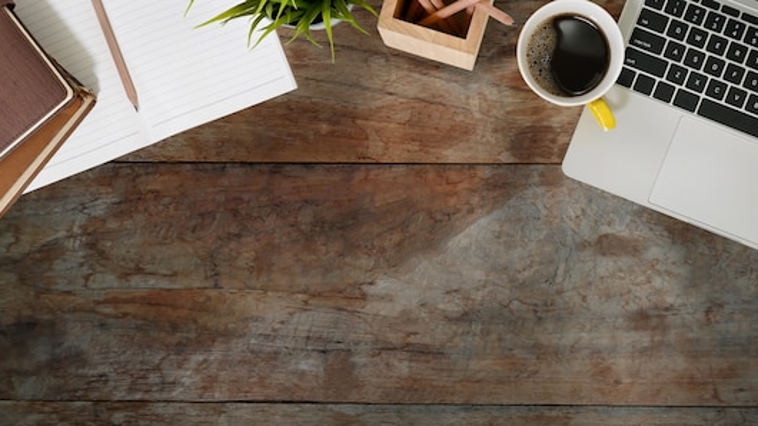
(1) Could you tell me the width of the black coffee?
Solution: 2.8 in
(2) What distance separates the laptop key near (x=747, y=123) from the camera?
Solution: 35.9 in
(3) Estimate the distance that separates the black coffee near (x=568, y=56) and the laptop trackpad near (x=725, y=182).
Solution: 7.0 in
